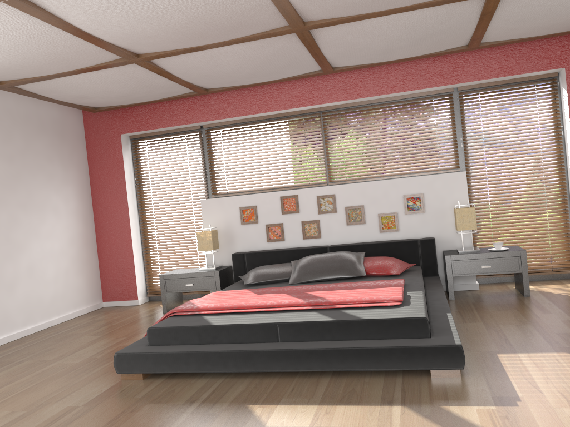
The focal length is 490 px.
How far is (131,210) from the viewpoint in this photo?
610 cm

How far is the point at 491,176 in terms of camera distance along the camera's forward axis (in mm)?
5168

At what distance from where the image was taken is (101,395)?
3.01 metres

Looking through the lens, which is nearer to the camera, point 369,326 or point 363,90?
point 369,326

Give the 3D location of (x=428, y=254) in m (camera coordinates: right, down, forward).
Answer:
(1.43, 0.41, 4.90)

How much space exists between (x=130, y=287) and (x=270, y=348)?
3574mm

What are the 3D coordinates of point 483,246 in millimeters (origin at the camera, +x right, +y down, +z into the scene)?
(2105, 350, 5222)

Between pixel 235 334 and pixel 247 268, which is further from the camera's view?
pixel 247 268

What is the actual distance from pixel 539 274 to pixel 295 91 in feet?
10.5

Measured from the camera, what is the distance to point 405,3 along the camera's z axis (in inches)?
135

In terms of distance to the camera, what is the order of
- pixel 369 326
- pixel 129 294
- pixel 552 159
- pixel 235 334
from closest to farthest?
pixel 369 326, pixel 235 334, pixel 552 159, pixel 129 294

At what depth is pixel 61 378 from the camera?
343 centimetres

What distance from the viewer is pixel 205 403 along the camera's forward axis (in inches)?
107

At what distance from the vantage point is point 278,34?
3803 mm

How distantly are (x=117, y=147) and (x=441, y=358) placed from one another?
4701mm

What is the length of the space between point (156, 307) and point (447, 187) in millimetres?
3515

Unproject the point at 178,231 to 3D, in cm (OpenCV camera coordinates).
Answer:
(-132, 22, 609)

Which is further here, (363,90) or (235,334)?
(363,90)

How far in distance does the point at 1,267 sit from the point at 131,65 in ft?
7.60

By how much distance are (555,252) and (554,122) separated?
132 cm

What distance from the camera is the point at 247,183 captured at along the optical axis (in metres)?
5.90

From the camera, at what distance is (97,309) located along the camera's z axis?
6031 mm

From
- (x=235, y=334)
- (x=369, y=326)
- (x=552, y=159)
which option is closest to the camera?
(x=369, y=326)
